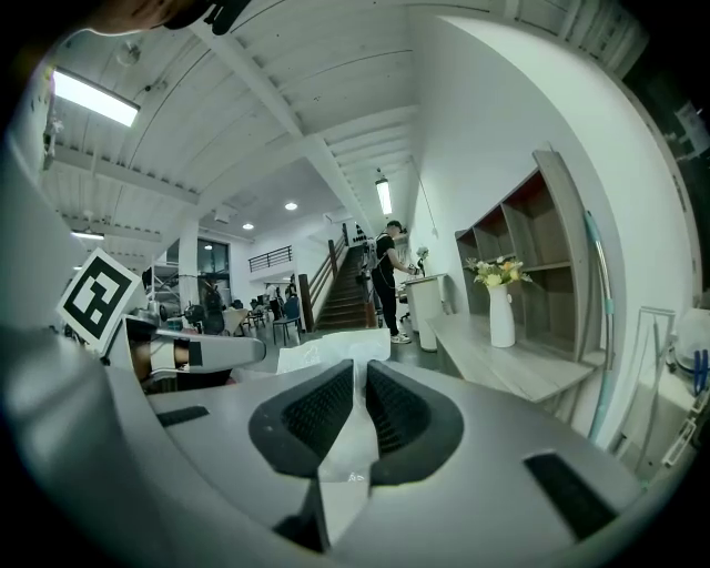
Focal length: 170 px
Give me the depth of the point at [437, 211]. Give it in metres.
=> 1.748 metres
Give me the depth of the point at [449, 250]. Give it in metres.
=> 1.652 metres
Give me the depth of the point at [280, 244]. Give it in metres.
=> 4.534 metres
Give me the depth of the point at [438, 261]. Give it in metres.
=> 2.145 metres
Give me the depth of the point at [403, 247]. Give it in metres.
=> 4.501 metres
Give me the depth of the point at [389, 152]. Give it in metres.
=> 2.061 metres
